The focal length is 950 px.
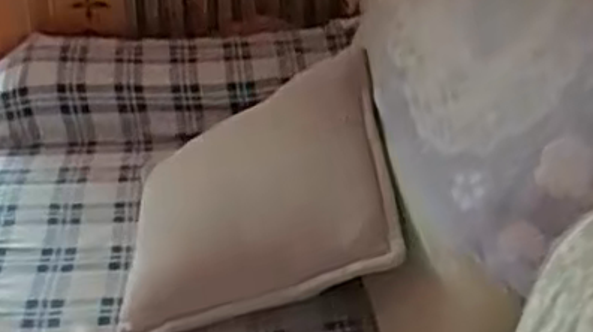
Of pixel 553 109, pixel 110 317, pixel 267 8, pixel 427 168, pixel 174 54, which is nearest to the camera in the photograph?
pixel 553 109

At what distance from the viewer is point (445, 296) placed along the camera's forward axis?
118.7 centimetres

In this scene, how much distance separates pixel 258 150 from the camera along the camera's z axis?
1422mm

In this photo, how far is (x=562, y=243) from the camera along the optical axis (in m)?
0.979

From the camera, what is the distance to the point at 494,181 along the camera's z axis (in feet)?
3.609

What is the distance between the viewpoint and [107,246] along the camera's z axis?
147.1 centimetres

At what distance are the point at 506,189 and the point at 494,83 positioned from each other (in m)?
0.132

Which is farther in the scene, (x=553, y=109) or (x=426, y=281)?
(x=426, y=281)

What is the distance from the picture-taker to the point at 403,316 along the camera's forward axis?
122.5cm

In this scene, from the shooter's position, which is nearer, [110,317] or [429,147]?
[429,147]

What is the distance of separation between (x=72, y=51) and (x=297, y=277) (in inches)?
30.32

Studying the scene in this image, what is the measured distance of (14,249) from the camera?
146.2 centimetres

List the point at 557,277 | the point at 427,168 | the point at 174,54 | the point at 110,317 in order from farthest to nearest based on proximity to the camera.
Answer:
the point at 174,54, the point at 110,317, the point at 427,168, the point at 557,277

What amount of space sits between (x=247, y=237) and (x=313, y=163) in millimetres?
136

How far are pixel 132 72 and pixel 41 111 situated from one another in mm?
179

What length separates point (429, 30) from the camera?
131.4 centimetres

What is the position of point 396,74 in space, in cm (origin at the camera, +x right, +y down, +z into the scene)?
(13.4, -12.5, 129.0)

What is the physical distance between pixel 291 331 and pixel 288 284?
82 mm

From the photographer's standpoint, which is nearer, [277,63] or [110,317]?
[110,317]

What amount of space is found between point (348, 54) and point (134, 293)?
47.5 cm

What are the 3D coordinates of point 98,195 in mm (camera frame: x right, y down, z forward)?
(-328, 48, 1570)

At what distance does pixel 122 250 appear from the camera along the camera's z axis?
1454 millimetres

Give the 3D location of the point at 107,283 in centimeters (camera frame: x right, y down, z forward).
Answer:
(-27.8, 17.2, 140.3)
